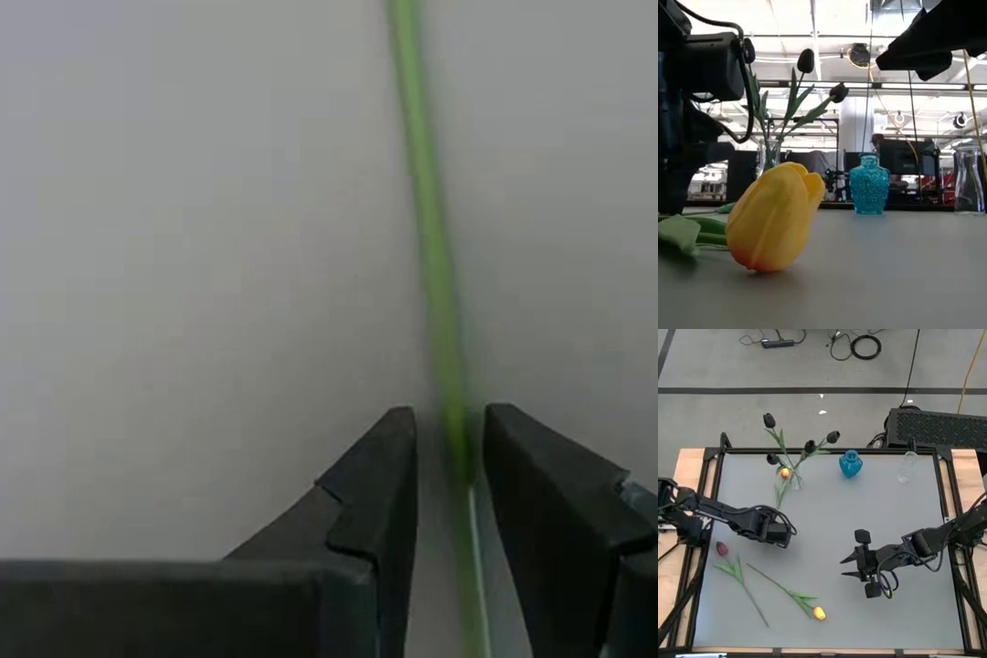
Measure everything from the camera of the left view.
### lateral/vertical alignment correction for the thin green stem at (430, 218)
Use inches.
left 0.1 inches / up 1.6 inches

